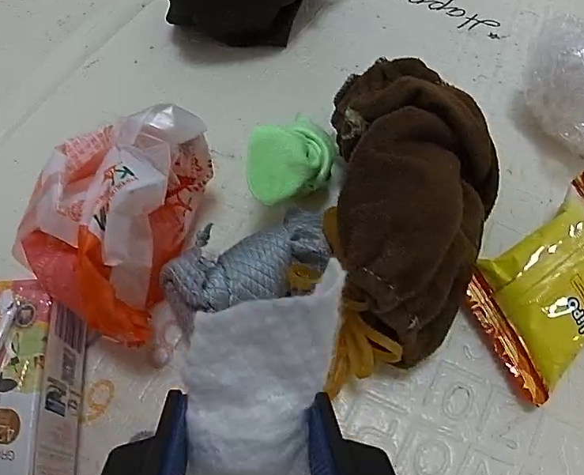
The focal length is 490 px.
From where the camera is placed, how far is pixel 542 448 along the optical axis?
15.8cm

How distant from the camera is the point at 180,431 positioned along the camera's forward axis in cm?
9.7

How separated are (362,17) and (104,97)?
0.560 feet

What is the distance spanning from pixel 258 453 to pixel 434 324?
8.7 centimetres

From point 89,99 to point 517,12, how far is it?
29.9 cm

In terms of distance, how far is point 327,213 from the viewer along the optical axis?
18.1 cm

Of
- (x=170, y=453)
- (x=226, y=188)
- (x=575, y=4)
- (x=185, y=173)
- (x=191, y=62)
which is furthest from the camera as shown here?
(x=575, y=4)

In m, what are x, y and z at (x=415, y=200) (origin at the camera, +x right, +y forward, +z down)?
(0.037, 0.144, -0.012)

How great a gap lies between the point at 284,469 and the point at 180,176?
4.21 inches

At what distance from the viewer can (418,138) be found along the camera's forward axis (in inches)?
6.43

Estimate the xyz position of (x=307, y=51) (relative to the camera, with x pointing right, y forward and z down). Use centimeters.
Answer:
(1.1, 27.7, -11.1)

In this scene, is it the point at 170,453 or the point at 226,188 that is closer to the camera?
the point at 170,453

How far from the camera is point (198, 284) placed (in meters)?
0.161

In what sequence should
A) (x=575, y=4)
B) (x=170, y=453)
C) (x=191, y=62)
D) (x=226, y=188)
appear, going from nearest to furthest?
(x=170, y=453), (x=226, y=188), (x=191, y=62), (x=575, y=4)

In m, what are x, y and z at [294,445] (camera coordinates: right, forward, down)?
(0.001, 0.101, 0.046)

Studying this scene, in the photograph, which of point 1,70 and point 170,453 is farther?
point 1,70

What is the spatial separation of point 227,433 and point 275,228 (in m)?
0.100

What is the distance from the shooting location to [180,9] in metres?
0.251

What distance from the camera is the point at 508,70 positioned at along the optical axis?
269 mm

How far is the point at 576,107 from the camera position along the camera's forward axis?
20.1 centimetres

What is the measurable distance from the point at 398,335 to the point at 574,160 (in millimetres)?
164

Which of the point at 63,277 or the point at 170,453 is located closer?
the point at 170,453

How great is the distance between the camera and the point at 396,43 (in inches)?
11.04
